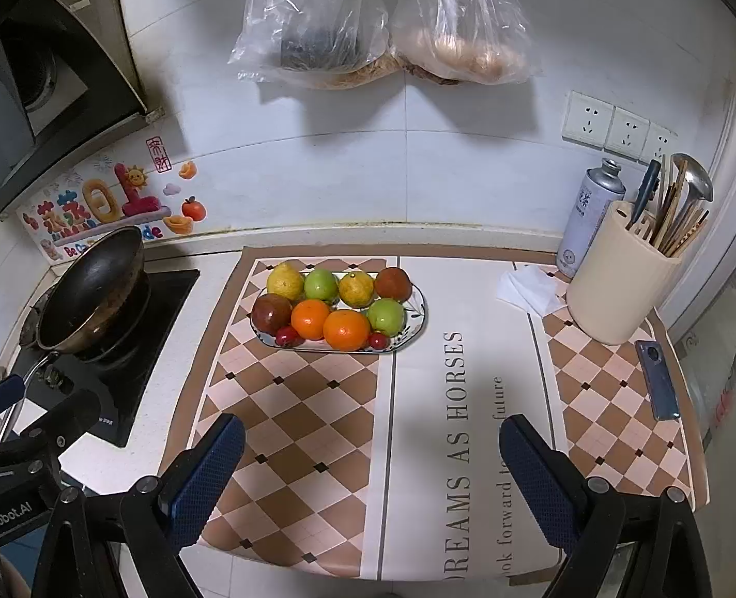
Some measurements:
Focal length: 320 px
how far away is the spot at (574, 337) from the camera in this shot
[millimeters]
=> 451
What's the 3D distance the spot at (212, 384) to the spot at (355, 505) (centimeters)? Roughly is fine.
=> 28
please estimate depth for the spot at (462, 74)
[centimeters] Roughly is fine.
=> 30
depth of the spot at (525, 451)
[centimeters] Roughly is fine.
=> 9
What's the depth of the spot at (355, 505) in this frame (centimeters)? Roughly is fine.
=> 32
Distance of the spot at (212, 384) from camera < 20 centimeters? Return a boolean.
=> False
